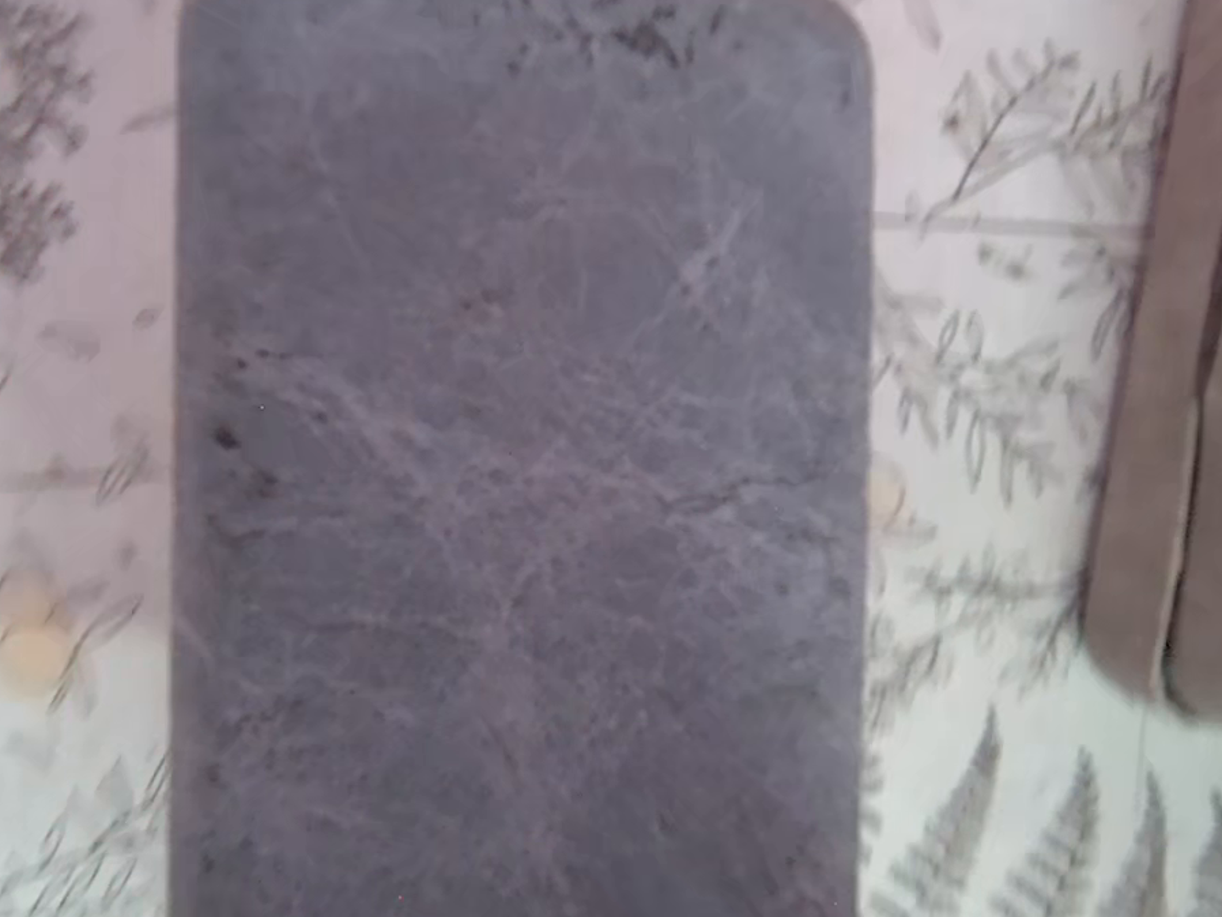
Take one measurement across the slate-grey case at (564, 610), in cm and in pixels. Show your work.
Actual size ≈ 6.2 cm
Endpoints: (174, 605), (862, 614)
Apparent size = √((862 - 174)² + (614 - 605)²) = 688 px
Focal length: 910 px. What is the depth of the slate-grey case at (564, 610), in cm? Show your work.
Distance from the camera = focal length · actual size / apparent size = 910 · 6.2 / 688 = 8.2 cm
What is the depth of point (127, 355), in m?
0.13
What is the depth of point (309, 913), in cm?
7.8
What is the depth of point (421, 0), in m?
0.08
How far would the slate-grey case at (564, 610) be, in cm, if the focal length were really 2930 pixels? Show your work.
Distance from the camera = focal length · actual size / apparent size = 2930 · 6.2 / 688 = 26.4 cm
